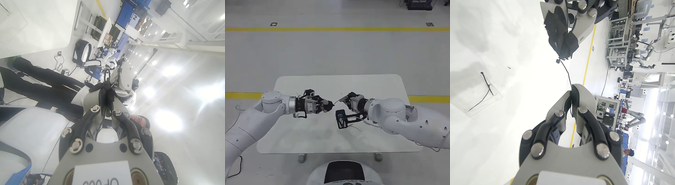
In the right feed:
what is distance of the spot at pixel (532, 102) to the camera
about 0.462 m
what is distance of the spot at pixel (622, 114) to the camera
about 2.999 m
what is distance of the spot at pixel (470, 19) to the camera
about 0.260 m
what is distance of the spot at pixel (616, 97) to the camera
about 5.532 m
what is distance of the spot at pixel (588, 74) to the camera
about 2.504 m
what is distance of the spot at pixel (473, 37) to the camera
about 0.273 m
